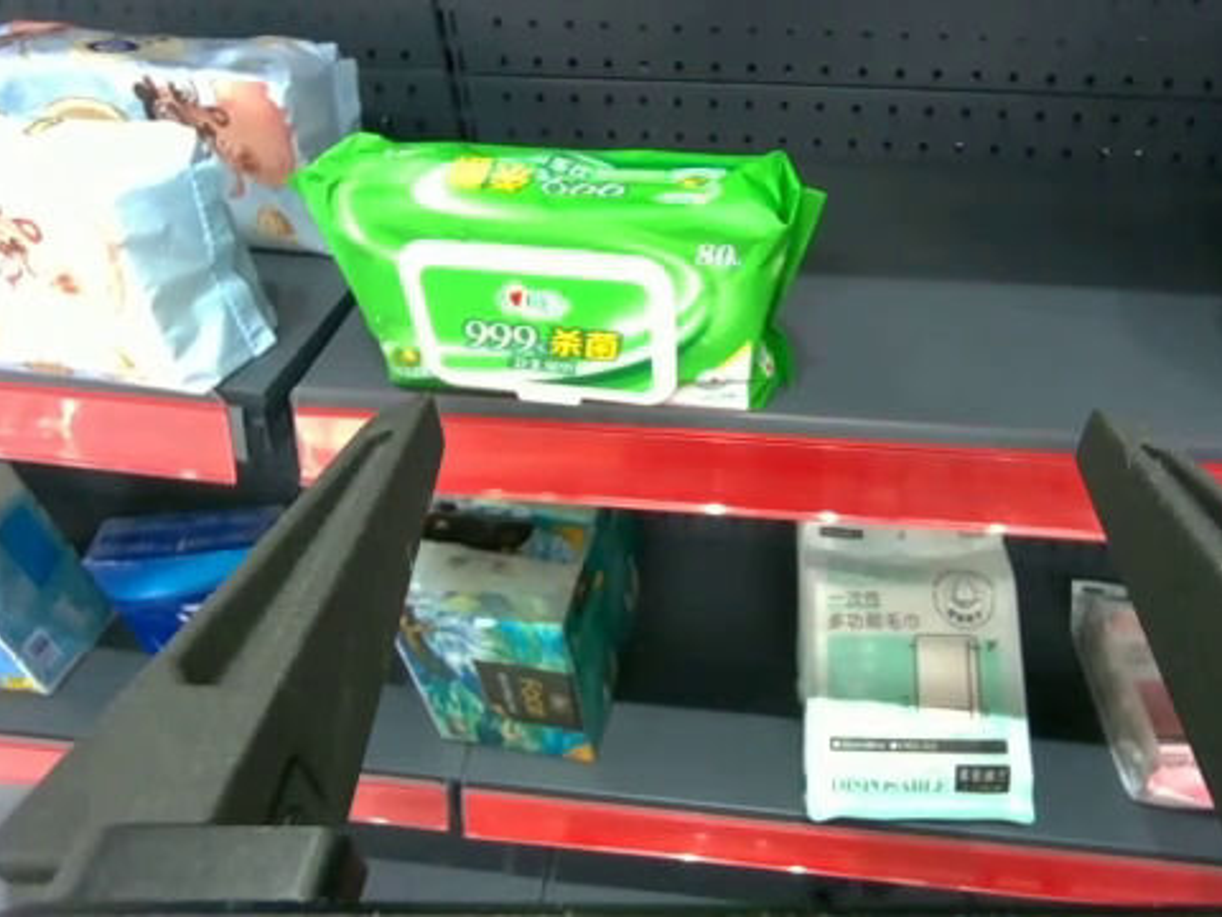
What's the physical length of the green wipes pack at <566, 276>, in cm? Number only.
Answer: 18
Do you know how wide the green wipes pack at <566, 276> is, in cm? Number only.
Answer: 10
